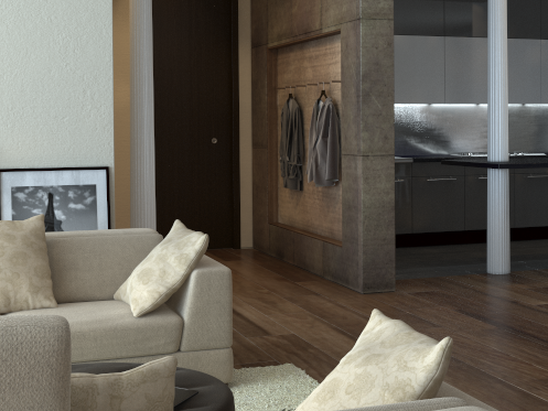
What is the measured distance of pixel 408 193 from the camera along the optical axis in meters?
9.78

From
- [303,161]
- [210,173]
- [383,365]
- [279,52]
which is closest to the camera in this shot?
[383,365]

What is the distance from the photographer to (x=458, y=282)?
767 cm

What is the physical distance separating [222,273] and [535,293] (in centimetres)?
330

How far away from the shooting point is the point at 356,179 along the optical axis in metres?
7.26

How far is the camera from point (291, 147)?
8.80 m

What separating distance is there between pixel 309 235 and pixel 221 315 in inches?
149

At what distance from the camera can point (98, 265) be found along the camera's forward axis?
5029 mm

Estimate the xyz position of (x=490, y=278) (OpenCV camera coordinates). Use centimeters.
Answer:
(175, 59, 785)

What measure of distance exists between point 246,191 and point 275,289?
256cm

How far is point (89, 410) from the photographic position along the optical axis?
186cm

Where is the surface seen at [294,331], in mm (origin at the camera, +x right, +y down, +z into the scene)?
(132, 761, 6021)

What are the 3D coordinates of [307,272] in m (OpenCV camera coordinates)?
(0.28, 0.57, 8.35)

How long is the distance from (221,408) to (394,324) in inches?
35.3

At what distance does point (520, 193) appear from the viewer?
33.3ft

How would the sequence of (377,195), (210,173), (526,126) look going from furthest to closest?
(526,126), (210,173), (377,195)

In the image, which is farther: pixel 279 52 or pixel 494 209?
pixel 279 52

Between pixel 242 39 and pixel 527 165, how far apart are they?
3507 millimetres

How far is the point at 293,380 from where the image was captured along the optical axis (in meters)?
4.80

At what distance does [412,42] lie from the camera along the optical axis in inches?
398

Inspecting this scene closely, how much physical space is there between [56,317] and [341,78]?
19.6 feet

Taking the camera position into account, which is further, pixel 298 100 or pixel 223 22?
pixel 223 22

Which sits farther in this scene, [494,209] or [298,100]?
[298,100]
